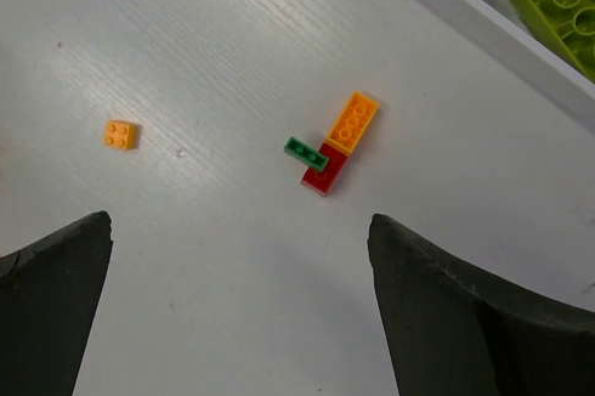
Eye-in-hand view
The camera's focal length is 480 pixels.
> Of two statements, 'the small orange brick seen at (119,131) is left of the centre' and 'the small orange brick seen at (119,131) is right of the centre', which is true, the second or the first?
The first
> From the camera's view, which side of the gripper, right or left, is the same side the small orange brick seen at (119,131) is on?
Left
